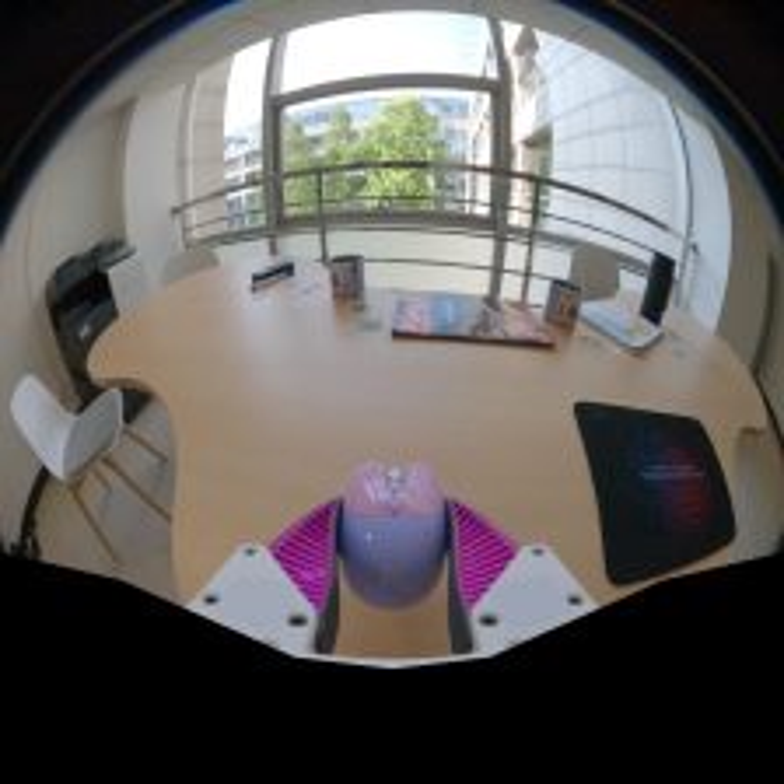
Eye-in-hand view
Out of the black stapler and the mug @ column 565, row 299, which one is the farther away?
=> The farther one is the black stapler.
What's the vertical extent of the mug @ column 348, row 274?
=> Its top is 8.6 centimeters up.
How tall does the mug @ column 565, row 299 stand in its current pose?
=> Its top is 8.7 centimeters up.
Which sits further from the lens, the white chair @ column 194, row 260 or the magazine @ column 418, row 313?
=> Probably the white chair.
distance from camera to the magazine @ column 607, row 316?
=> Around 57.4 centimeters.
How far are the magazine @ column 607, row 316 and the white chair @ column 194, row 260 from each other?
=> It comes to 175.8 centimeters.
